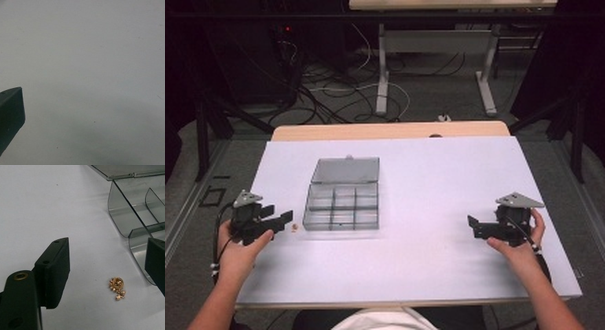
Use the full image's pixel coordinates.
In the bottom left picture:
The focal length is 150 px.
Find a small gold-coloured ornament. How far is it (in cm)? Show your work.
Position in the image: (116, 288)
Edge pixels: (113, 277), (123, 298)
Apparent span = √((123 - 113)² + (298 - 277)²) = 23 px
Physical span ≈ 2.2 cm
Depth = focal length · physical span / apparent span = 150 · 2.2 / 23 = 14.3 cm
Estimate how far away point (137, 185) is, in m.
0.192
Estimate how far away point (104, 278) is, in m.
0.154
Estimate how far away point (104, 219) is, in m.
0.196
